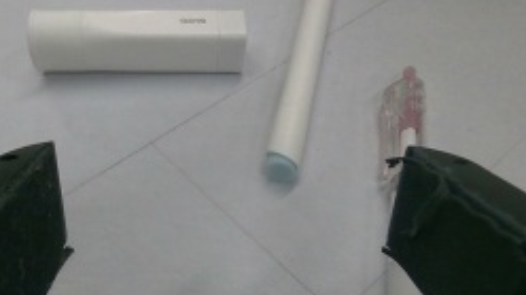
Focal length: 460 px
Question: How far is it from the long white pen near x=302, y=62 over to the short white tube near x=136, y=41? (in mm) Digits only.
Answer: 69

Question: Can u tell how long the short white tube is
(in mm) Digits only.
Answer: 89

